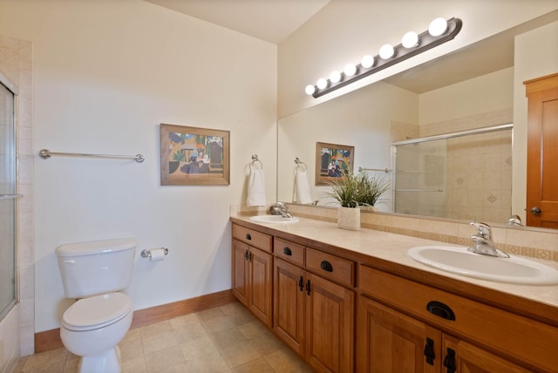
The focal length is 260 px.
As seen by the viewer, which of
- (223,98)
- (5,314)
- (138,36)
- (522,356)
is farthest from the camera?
(223,98)

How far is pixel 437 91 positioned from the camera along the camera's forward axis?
1508 mm

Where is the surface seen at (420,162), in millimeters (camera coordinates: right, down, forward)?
(862, -146, 1604)

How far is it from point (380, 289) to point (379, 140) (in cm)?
110

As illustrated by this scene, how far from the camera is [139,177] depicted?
2057mm

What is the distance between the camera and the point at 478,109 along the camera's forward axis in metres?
1.34

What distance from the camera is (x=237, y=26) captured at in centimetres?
241

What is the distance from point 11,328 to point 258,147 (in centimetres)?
214

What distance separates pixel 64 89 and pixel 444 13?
2.40 metres

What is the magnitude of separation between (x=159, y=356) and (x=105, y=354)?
37cm

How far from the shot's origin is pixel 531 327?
710 mm

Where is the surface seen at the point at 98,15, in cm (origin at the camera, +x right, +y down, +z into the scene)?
(-132, -125, 192)

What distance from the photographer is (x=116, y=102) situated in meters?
1.98

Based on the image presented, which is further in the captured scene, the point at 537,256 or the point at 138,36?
the point at 138,36

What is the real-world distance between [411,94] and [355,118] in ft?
1.58

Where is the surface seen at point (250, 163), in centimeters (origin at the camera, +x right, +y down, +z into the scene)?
(-28, -23, 258)

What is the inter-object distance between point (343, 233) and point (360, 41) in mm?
1348

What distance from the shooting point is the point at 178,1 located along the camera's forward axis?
6.80 ft

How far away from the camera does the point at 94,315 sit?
1444mm

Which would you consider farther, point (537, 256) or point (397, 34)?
point (397, 34)

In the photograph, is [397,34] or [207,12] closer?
[397,34]

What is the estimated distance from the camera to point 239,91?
2.52 metres

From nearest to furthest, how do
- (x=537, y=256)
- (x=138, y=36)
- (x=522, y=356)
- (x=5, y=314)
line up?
(x=522, y=356), (x=537, y=256), (x=5, y=314), (x=138, y=36)
